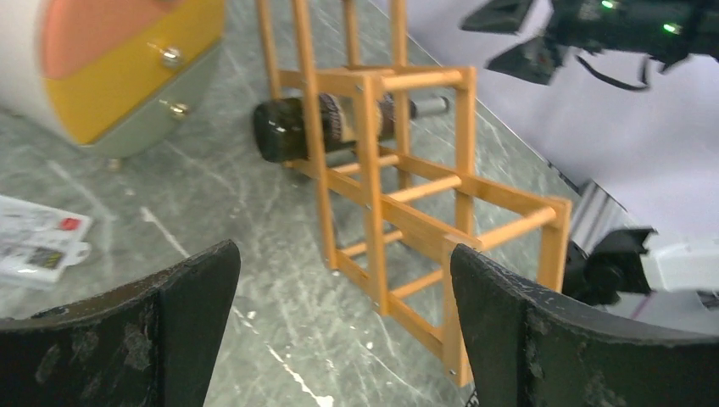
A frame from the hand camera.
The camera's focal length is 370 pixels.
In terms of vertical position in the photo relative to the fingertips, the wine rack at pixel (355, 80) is further up.
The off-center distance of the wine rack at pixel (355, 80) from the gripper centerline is 0.2 centimetres right.
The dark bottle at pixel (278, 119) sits 29.5 centimetres from the gripper's fingertips.
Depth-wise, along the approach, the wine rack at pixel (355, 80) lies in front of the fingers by 18.4 centimetres.
